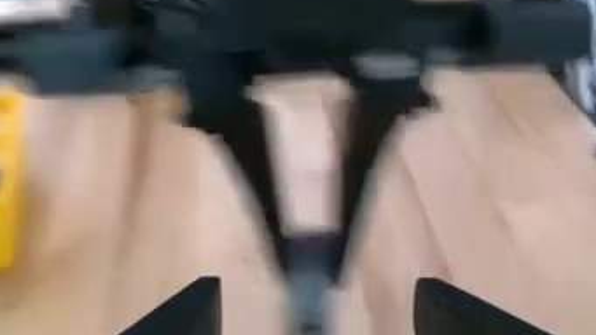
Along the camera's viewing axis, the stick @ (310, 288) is 19.1 cm out.
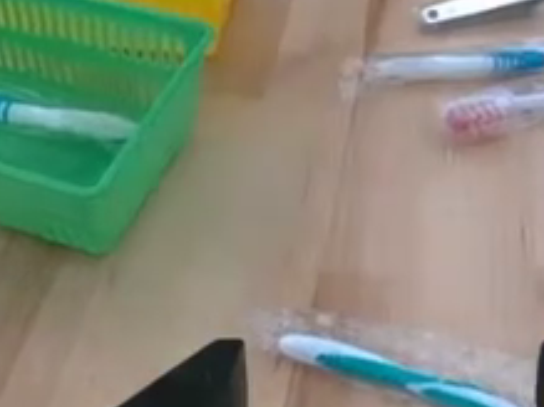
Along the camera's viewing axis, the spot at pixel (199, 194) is 37.9 cm out.
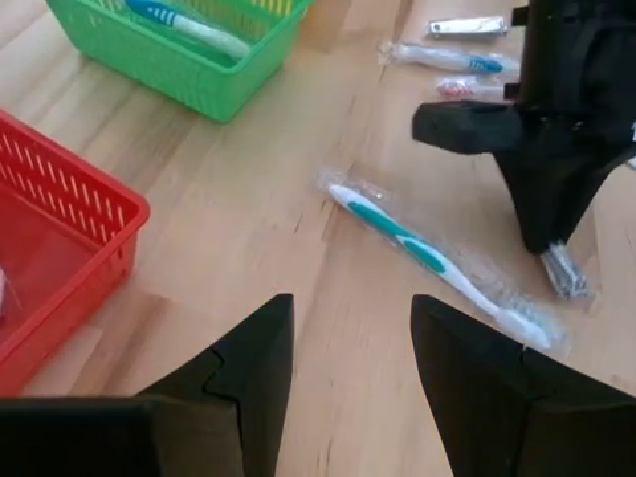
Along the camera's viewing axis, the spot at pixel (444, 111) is 22.0 cm out.
